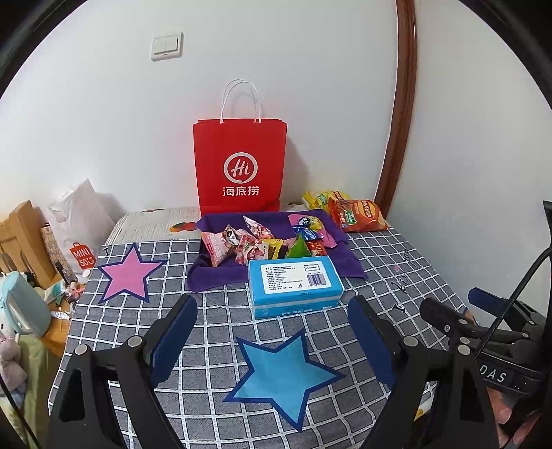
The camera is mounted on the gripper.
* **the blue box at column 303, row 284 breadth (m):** 0.097
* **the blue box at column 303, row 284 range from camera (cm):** 34.3
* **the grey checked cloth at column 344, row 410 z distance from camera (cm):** 21.5
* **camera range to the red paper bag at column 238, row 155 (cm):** 47.9
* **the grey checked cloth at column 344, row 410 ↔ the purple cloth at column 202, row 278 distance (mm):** 332
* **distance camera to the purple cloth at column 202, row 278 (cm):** 38.0
